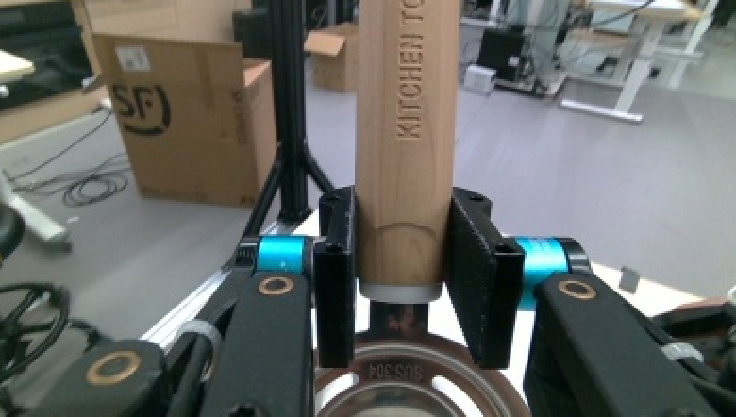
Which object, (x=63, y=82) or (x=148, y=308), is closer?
(x=148, y=308)

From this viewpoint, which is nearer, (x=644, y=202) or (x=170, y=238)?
(x=170, y=238)

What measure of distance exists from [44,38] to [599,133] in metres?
3.103

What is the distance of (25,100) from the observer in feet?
6.490

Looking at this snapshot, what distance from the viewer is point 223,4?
2837 mm

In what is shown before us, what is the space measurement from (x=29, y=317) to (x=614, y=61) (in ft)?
13.956

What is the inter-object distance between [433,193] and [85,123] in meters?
2.588

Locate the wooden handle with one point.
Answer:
[406,97]

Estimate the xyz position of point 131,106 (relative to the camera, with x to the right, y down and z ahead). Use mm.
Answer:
(-830, -357, 1406)

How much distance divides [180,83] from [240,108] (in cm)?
20.9

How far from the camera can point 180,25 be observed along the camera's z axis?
2590mm

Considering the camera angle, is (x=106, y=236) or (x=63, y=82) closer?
(x=106, y=236)

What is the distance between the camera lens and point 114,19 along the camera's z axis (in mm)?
2208

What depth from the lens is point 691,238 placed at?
5.573 feet

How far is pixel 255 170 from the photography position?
1525mm

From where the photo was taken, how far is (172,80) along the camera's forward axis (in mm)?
1332

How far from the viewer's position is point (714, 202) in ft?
6.367

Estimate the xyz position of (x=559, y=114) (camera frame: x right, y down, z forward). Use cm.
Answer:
(127.1, -62.8, 272.5)
